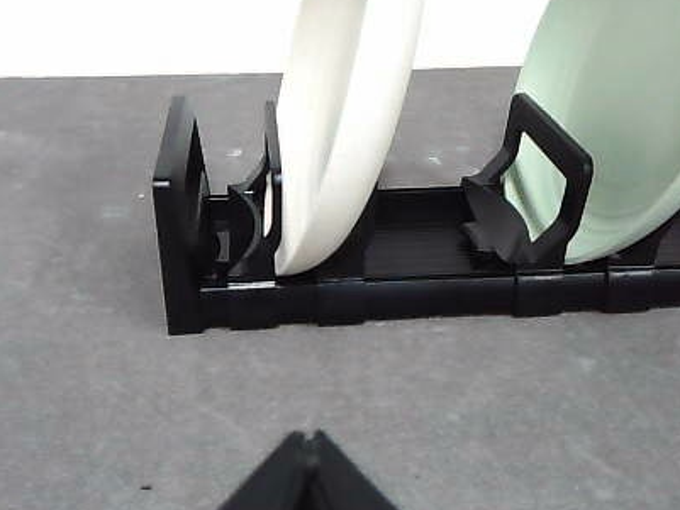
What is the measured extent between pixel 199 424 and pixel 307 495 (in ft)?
0.685

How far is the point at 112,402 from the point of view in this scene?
0.317 meters

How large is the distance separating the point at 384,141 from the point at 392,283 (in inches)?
3.66

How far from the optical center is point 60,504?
26.8cm

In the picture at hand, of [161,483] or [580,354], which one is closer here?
[161,483]

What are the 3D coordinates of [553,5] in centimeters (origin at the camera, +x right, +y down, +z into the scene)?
(12.2, -14.3, 45.9)

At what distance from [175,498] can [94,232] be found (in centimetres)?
22.2

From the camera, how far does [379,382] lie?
33.3cm

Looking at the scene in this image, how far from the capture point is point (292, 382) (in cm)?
33.1

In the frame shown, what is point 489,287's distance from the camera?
0.373 m

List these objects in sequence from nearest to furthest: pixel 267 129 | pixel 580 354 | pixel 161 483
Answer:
1. pixel 161 483
2. pixel 580 354
3. pixel 267 129

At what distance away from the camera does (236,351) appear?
0.350 meters

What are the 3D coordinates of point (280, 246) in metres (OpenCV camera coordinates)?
(-0.027, -0.004, 0.355)

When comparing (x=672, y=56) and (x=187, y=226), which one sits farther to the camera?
(x=672, y=56)

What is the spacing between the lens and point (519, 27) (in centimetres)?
75.4

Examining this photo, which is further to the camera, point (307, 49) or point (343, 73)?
point (307, 49)

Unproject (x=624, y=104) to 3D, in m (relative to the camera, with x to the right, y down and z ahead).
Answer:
(0.144, -0.076, 0.405)

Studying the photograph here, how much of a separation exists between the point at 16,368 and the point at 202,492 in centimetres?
11.7

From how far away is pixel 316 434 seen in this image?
0.987 ft

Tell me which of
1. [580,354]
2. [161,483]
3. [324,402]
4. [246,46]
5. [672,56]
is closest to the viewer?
[161,483]

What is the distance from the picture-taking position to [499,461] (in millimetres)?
292

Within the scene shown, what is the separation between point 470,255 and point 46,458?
243mm

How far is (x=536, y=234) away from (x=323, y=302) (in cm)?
12.9
